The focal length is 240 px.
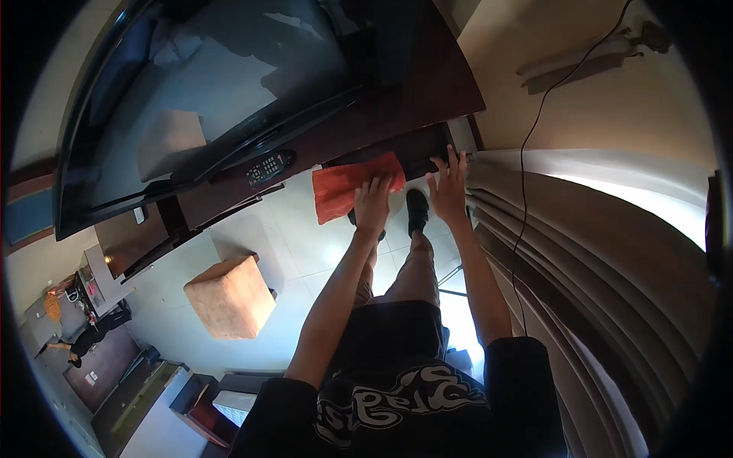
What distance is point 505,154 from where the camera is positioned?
2.639 feet

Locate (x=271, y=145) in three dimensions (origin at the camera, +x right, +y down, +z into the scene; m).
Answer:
(-0.229, -0.204, 0.508)

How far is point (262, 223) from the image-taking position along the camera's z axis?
55.13 inches

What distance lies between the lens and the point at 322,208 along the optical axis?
0.585m

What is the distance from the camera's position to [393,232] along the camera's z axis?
128.5cm

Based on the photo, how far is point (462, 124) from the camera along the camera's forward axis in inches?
41.65

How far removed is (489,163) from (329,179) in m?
0.747

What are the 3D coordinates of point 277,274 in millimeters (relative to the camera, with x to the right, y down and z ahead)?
(-600, 298, 1493)

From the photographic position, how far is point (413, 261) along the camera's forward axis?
0.752 m

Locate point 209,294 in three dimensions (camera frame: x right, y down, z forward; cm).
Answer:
(-86.3, 35.1, 104.6)

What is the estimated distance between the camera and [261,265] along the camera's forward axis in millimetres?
1494

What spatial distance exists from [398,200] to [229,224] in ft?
3.830

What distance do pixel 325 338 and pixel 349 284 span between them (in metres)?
0.118

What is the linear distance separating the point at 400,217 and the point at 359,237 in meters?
0.783

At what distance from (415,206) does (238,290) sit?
1.072 metres

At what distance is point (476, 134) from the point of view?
106.9 centimetres

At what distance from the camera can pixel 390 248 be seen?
4.343ft
